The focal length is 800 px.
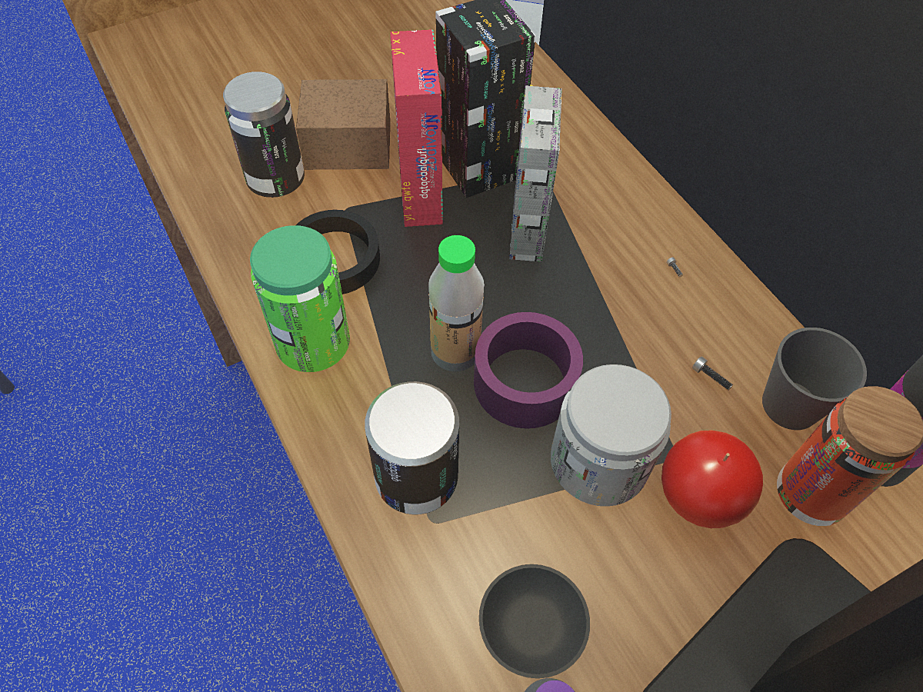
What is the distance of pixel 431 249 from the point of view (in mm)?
857

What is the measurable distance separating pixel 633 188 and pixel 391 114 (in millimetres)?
304

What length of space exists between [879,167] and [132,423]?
1.431 meters

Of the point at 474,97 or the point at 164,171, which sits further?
the point at 164,171

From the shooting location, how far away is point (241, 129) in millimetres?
807

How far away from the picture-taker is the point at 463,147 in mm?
844

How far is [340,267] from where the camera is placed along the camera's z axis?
0.842m

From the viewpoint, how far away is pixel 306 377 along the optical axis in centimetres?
76.9

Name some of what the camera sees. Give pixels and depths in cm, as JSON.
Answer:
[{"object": "cup", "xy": [814, 373], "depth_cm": 74.9}]

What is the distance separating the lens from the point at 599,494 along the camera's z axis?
0.676 meters

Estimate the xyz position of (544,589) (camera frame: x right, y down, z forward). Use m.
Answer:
(0.068, 0.199, 0.655)

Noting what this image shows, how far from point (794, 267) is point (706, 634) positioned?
0.661m

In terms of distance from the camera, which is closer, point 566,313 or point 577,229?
point 566,313

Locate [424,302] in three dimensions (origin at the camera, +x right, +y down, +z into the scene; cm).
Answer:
(-3.8, -4.5, 81.9)

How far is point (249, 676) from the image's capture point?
1.402 m

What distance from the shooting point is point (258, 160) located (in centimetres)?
83.9

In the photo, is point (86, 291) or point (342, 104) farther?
point (86, 291)

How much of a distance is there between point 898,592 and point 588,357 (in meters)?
0.384
